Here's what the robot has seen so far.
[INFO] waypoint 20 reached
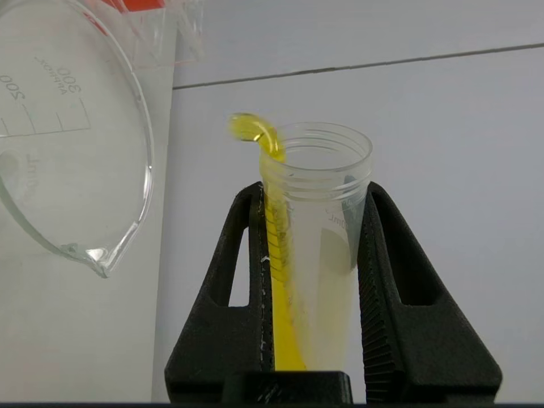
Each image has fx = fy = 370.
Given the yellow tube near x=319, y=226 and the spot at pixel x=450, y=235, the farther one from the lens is the spot at pixel x=450, y=235.
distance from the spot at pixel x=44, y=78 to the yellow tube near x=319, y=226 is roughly 232 mm
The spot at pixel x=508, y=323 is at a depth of 319 mm.
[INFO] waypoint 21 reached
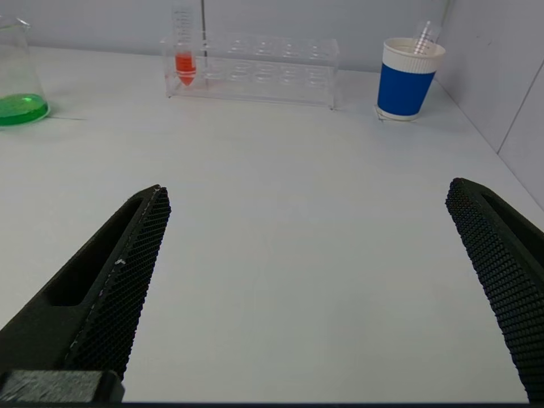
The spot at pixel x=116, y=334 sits 86 mm from the camera.
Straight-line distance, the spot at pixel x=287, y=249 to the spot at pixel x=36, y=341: 237 mm.
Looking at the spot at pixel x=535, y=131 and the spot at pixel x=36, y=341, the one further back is the spot at pixel x=535, y=131.
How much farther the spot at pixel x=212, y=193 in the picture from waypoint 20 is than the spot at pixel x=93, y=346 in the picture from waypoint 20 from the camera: 138 mm.
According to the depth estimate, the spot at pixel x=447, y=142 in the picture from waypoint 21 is 460 mm from the camera.
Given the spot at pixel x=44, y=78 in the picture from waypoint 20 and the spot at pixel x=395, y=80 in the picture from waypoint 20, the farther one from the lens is the spot at pixel x=395, y=80 in the picture from waypoint 20.
